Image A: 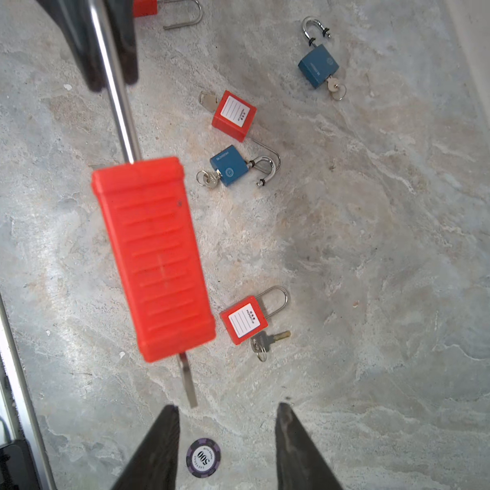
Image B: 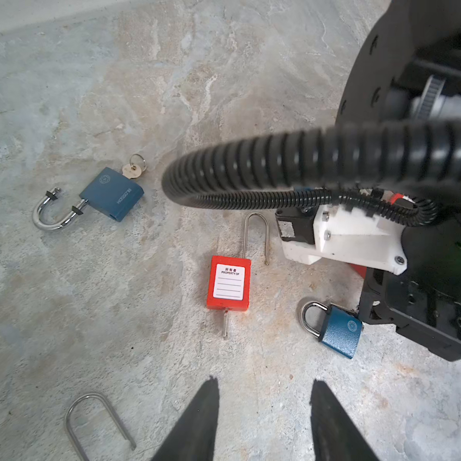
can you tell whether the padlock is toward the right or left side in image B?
right
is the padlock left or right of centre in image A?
left
